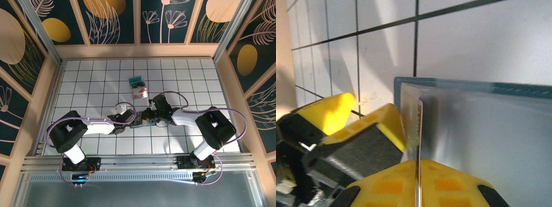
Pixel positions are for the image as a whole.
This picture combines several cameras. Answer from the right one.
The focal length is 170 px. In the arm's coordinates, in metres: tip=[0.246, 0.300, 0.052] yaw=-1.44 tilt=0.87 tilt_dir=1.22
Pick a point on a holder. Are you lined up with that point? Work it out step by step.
Holder: at (457, 84)
Where the gripper would land if it went straight down: (456, 150)
Offset right in the image: about 0.001 m
Offset up in the image: about 0.046 m
Image right, in the arm's axes = (cos(yaw), sin(yaw)) = (cos(-1.44), sin(-1.44)) = (0.130, -0.991)
Image up, in the arm's axes = (-sin(yaw), cos(yaw)) = (0.991, 0.130)
Move = offset right * image right + offset up * image up = 0.001 * (0.130, -0.991) + 0.046 * (0.991, 0.130) = (0.046, 0.005) m
Target = tip + move = (0.246, 0.300) + (0.046, 0.005) = (0.292, 0.305) m
Length of the move = sqrt(0.046^2 + 0.005^2) = 0.046 m
Lined up (within 0.02 m)? 0.046 >= 0.02, so no
